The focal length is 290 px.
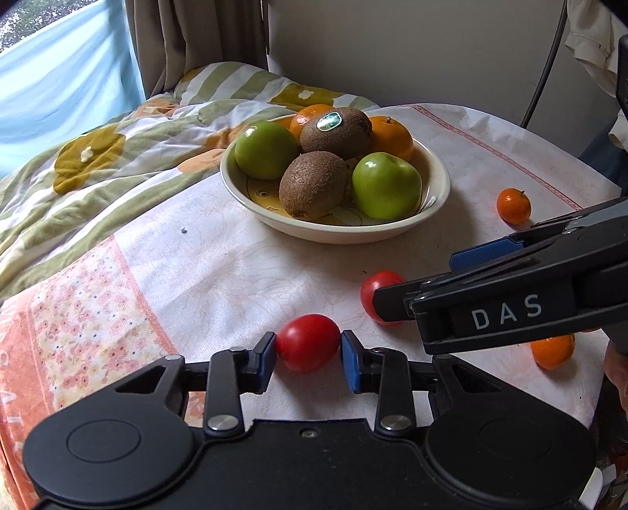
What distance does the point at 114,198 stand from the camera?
21.28 inches

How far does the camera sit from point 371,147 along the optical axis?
0.23 metres

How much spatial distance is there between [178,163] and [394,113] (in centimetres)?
50.0

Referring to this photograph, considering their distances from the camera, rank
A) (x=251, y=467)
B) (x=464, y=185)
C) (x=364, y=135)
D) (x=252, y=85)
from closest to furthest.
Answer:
(x=251, y=467) < (x=364, y=135) < (x=464, y=185) < (x=252, y=85)

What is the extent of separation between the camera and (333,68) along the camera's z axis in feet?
3.19

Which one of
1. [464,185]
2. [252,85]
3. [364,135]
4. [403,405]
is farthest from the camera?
[252,85]

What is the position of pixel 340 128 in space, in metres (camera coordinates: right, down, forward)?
(0.024, -0.114, 0.211)

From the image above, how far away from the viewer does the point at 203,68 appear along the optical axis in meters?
0.87

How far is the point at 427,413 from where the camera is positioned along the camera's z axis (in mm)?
137

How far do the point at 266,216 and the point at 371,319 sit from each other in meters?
0.09

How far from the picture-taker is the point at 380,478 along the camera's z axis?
45 mm

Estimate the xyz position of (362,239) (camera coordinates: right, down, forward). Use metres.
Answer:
(0.035, -0.022, 0.193)

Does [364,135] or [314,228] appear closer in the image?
[314,228]

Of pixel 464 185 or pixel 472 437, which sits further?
pixel 464 185

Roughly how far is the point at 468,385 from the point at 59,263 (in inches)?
26.84

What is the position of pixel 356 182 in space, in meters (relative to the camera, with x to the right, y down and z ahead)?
(0.034, -0.066, 0.204)

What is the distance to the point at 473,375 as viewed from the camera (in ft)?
0.27

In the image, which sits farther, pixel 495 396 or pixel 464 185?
pixel 464 185

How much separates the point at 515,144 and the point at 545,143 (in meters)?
0.05

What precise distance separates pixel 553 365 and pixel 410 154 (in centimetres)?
21.8

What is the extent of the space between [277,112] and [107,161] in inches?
18.80

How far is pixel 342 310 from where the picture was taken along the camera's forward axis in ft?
0.60

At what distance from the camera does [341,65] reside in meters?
0.94
